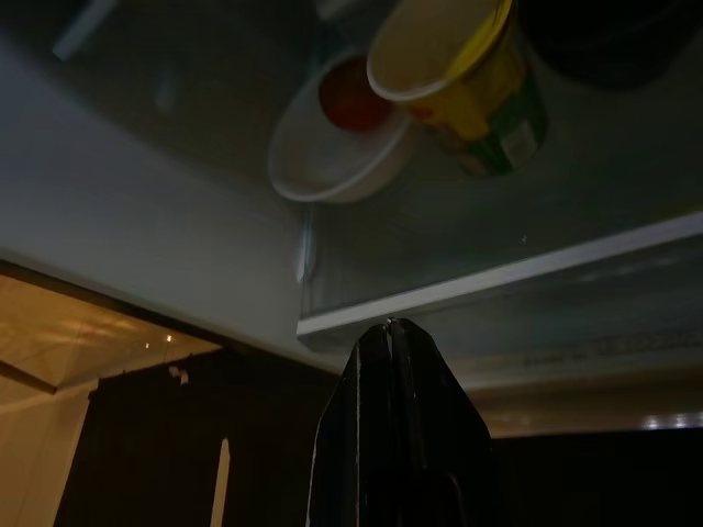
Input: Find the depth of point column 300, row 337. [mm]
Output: Roughly 332mm
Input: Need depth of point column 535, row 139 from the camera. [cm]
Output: Roughly 26.5cm
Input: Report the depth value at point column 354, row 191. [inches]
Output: Roughly 12.8in
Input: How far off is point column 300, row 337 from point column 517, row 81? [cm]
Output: Roughly 22.2cm
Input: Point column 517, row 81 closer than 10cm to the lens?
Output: No
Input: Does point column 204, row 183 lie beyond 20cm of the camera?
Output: Yes
